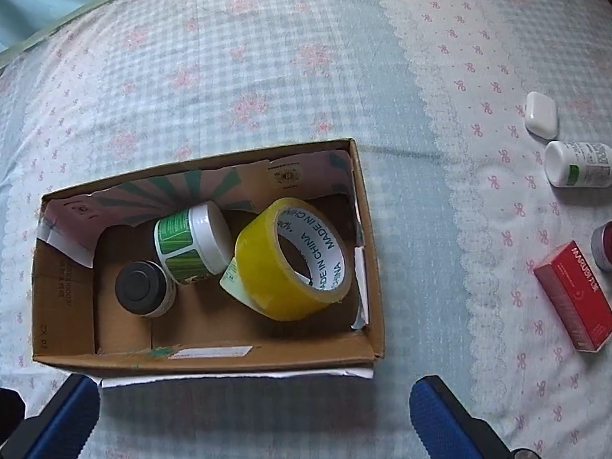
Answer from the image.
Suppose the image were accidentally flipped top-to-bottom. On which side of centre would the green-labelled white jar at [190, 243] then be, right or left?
Left.

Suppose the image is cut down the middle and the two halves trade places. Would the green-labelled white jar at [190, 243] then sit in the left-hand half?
No.

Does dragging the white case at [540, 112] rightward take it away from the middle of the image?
Yes.

